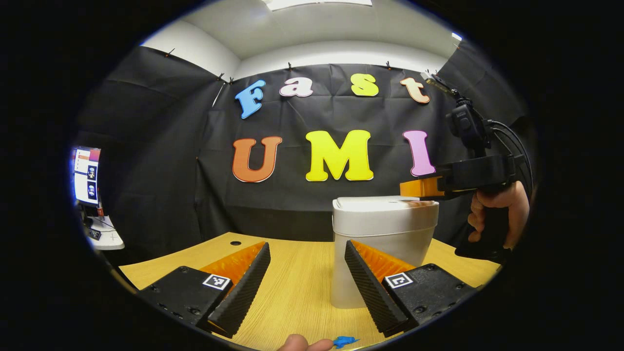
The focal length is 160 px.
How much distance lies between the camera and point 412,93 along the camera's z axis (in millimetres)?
713

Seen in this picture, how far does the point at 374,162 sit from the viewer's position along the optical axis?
71.7 cm

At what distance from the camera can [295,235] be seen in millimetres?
714

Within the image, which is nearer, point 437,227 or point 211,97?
point 437,227

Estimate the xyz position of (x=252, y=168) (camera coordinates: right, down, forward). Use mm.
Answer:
(-303, -65, 779)

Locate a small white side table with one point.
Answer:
[108, 240]

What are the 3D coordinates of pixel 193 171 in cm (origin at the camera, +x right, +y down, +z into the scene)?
(-68.6, -5.3, 73.0)

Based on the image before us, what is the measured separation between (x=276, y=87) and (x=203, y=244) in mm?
1091

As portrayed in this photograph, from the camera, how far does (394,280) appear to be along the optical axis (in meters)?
0.064

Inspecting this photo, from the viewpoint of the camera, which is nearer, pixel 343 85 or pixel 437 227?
pixel 437 227

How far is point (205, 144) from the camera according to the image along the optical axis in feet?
2.532

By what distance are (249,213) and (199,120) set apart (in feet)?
2.466

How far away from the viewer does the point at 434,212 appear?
18.8cm

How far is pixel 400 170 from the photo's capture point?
0.686m

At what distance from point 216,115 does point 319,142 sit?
0.716 m

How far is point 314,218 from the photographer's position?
2.312 feet

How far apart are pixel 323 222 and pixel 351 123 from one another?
0.591 metres
